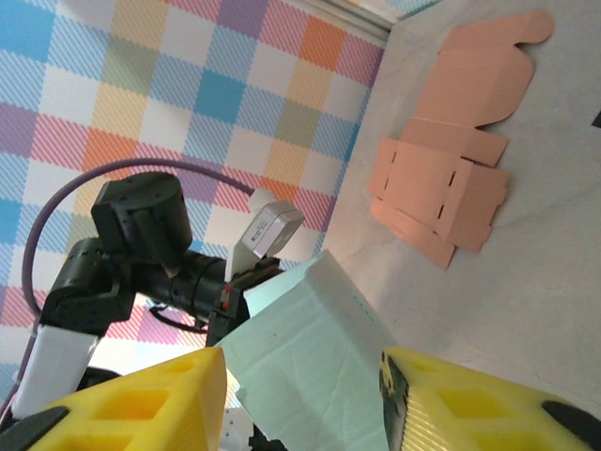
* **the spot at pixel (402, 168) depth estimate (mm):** 576
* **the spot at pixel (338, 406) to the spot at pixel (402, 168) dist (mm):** 511
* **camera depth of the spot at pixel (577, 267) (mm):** 322
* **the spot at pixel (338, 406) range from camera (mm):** 111
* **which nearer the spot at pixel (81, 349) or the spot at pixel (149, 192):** spot at pixel (149, 192)
